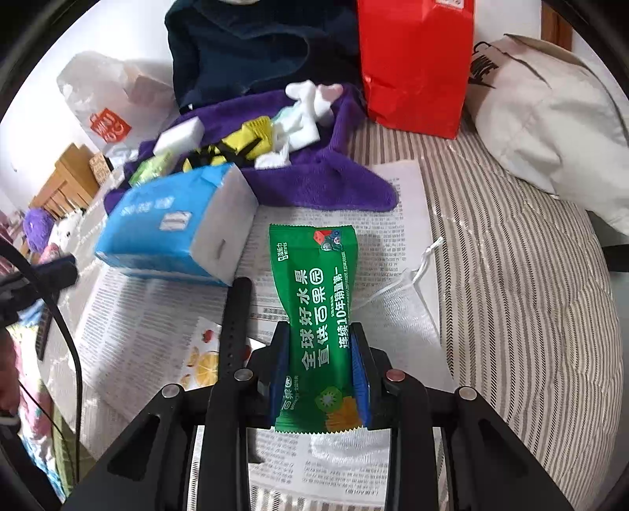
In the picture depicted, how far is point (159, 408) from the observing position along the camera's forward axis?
53 millimetres

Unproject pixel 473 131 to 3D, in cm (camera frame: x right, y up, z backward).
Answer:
(20.5, 18.1, -23.5)

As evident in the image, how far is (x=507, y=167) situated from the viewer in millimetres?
188

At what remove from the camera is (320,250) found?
14.0cm

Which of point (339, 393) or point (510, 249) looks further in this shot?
point (510, 249)

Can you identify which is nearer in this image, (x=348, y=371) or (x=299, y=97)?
(x=348, y=371)

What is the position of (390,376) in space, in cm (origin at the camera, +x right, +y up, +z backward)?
(2.5, -3.9, -7.7)

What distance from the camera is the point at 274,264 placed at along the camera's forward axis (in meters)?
0.136

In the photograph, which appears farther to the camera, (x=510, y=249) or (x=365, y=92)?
(x=365, y=92)

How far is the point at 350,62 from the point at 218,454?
425 millimetres

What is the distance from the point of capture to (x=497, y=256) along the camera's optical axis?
153 mm

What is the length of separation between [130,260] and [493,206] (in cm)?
32.4

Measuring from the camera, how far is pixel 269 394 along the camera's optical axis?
0.234 ft

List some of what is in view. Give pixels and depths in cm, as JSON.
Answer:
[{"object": "green wet-wipe packet", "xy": [314, 290], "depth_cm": 12.7}, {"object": "fruit-print sachet", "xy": [200, 353], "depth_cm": 15.3}, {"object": "black watch strap", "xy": [234, 318], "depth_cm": 15.9}, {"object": "newspaper", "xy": [157, 314], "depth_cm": 17.7}]

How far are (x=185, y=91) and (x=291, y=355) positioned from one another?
52.7cm

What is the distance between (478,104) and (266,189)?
0.901ft

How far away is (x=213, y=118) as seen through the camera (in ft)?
1.060

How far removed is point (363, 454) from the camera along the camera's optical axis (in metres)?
0.106
